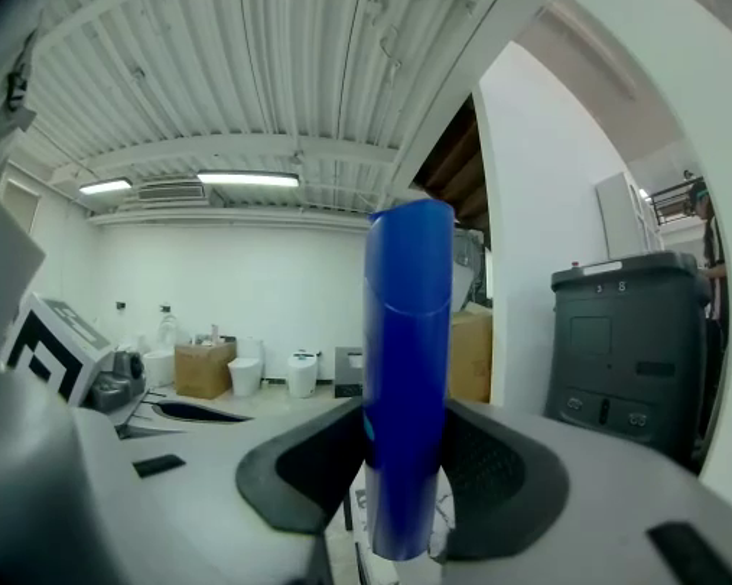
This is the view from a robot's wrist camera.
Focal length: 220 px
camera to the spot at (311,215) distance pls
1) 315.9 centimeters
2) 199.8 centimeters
1
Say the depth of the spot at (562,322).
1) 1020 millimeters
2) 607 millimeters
2
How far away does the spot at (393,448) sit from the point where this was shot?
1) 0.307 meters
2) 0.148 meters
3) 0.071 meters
3
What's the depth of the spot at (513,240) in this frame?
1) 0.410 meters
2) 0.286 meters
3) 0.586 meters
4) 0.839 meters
4
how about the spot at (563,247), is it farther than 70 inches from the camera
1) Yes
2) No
2
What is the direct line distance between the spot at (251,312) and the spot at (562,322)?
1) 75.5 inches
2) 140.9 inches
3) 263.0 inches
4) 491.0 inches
2
